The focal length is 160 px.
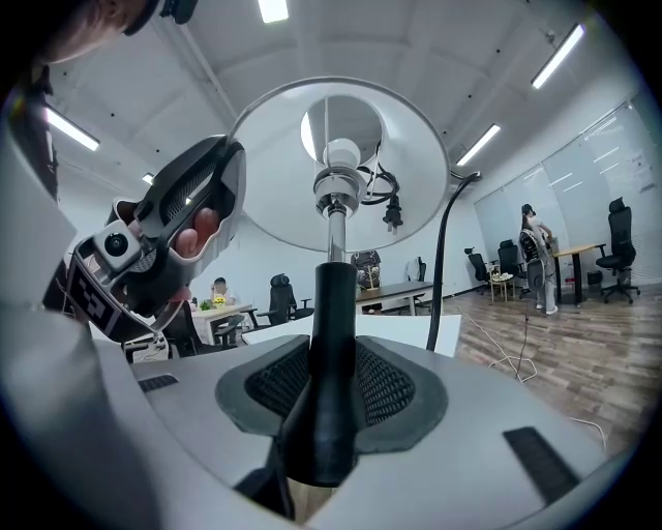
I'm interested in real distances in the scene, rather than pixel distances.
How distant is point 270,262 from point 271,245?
41.8 centimetres

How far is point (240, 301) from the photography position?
273.1cm

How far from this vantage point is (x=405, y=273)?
11.757 ft

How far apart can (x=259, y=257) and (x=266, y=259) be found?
0.704ft

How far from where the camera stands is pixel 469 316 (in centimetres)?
208.0

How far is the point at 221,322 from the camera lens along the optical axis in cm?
257.8

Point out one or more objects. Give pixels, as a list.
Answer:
- black cord (440, 251)
- black stem (333, 312)
- bulb (341, 156)

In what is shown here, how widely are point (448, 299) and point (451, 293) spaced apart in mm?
275

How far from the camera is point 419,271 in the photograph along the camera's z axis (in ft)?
10.523

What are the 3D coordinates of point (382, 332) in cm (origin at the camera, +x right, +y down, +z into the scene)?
(20.8, 31.0, 60.6)

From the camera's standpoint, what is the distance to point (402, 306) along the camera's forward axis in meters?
3.470

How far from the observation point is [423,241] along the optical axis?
365.8 cm

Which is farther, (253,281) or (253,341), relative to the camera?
(253,281)

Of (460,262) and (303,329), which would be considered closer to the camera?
(303,329)

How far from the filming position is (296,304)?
3258 mm

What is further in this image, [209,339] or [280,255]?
[280,255]

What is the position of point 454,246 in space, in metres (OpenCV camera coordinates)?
(3.301, -0.336, 3.605)

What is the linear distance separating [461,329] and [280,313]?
2526 millimetres
